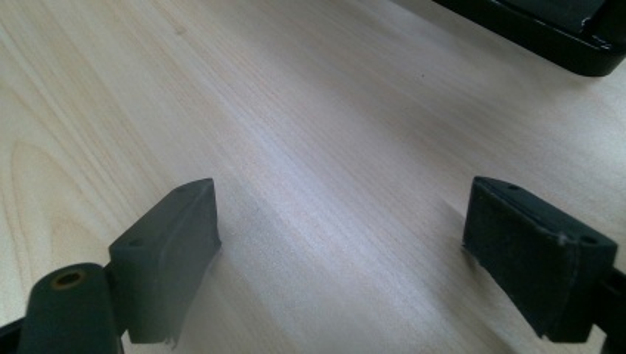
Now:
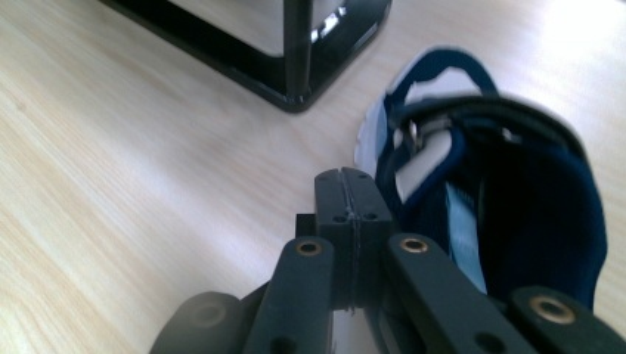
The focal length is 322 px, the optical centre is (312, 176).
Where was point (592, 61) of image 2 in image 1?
out of view
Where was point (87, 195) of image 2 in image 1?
[277, 162]
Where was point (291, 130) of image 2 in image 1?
[592, 101]
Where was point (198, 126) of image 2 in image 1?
[435, 78]
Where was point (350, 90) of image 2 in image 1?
out of view
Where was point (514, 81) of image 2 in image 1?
out of view
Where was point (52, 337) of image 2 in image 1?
out of view
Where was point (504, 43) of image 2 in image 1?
out of view
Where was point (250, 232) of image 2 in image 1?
hidden
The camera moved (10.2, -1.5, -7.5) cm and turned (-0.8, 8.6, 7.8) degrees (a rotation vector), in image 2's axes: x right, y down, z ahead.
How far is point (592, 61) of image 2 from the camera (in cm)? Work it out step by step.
Match in image 1: out of view, so can't triangulate
Estimated depth ≈ 26.7 cm
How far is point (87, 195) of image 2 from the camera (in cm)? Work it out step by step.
Match in image 1: (277, 162)
Lens distortion: small
With the camera's turn undone = (277, 162) rotated by (0.8, -8.6, -7.8) degrees = (225, 165)
Disparity in x = 225 - 87 = 138 px
Pixels from centre = 225 - 312 = -87 px
Depth = (focal length * move right - pixels from centre * move ahead) / disparity = (322 * 10.2 - (-87) * (-7.5)) / 138 = (3284.4 - 652.5) / 138 = 2631.9 / 138 = 19.1 cm
